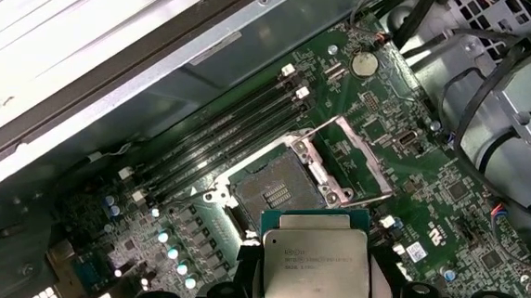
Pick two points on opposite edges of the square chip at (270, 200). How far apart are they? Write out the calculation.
Real size ≈ 5.7 cm
Edges: (248, 215), (309, 176)
Apparent size = √((309 - 248)² + (215 - 176)²) = 72 px
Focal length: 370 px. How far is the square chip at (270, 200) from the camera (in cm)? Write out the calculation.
Distance = focal length · real size / apparent size = 370 · 5.7 / 72 = 29.3 cm
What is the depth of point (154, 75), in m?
0.15
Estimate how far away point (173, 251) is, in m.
0.28
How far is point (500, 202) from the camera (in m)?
0.27
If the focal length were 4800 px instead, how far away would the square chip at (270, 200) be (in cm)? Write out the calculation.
Distance = focal length · real size / apparent size = 4800 · 5.7 / 72 = 380.0 cm
